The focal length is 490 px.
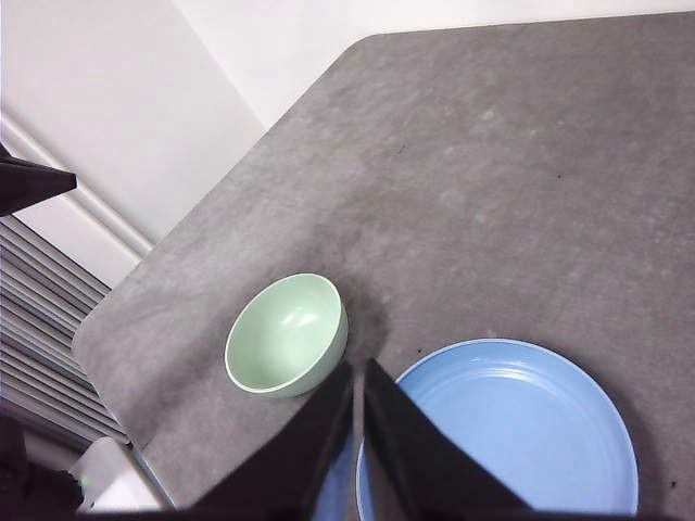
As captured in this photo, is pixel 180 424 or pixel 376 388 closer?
pixel 376 388

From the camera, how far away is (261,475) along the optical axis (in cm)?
7.4

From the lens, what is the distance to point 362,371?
48.4 centimetres

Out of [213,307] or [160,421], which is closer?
[160,421]

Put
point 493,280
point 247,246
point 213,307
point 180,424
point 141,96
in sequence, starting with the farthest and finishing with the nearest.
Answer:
point 141,96 → point 247,246 → point 213,307 → point 180,424 → point 493,280

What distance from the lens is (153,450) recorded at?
544 mm

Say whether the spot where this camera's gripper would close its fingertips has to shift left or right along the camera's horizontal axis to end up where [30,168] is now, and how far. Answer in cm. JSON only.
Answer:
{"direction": "left", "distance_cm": 18.9}

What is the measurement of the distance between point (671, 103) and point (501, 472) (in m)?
0.418

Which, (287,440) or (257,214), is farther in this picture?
(257,214)

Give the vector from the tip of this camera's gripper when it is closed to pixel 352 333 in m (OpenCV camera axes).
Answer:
(-0.005, 0.050, 0.398)

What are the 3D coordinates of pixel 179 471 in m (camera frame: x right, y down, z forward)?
(-0.183, 0.221, 0.510)

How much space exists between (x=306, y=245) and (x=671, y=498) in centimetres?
46.6

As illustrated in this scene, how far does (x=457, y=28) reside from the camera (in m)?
0.836

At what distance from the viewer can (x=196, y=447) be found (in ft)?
1.707

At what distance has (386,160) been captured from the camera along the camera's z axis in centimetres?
69.1

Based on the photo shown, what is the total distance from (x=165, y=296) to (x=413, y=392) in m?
0.457

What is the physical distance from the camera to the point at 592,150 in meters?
0.524

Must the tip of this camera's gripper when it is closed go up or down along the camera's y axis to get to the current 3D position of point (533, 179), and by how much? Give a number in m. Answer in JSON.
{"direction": "up", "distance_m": 0.117}

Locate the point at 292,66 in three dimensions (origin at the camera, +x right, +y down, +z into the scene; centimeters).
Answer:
(-16.3, -49.3, 125.7)

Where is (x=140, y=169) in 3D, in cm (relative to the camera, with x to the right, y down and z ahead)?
(-62.6, -25.9, 142.9)

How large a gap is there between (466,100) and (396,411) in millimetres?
666

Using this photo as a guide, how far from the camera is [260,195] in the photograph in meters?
0.786

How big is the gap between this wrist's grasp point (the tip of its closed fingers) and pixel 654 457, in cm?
30.7

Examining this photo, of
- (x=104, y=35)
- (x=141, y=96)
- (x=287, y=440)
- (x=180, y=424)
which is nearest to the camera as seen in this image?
(x=287, y=440)

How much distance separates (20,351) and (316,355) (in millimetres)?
1227

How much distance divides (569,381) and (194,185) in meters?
1.393

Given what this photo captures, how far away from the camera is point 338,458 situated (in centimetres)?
9.2
